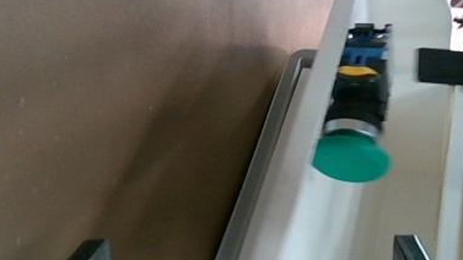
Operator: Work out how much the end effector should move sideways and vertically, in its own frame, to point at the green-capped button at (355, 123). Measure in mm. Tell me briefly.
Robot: You'd move 42 mm to the right and 32 mm up.
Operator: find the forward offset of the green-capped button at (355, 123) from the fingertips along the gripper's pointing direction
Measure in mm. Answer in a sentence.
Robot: Moving straight along its axis, the tool tip reaches the level of the green-capped button at (355, 123) after 57 mm.
